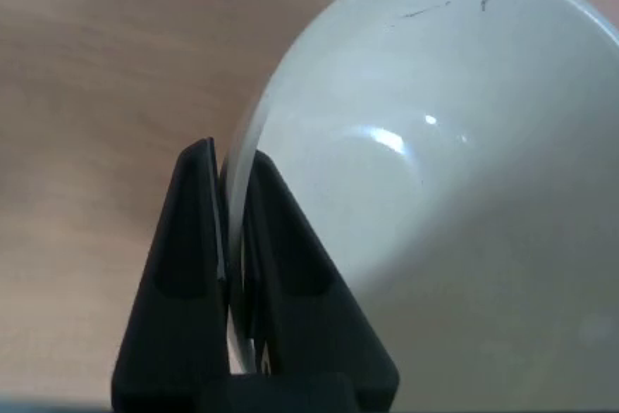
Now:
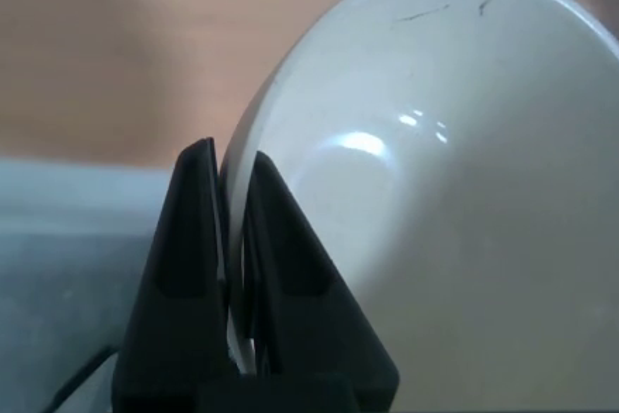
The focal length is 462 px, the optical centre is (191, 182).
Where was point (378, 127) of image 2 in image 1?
moved
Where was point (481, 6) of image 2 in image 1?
moved
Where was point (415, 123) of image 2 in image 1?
moved
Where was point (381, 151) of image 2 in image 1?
moved
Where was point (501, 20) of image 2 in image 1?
moved
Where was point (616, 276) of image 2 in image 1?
out of view
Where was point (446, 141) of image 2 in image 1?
moved
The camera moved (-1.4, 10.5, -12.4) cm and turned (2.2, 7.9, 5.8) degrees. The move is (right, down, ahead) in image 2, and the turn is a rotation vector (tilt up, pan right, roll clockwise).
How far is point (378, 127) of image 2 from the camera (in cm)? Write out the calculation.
In image 1: it moved, so can't triangulate
Depth by eye ≈ 16.3 cm
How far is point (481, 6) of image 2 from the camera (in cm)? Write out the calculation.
In image 1: it moved, so can't triangulate
Depth by eye ≈ 12.6 cm
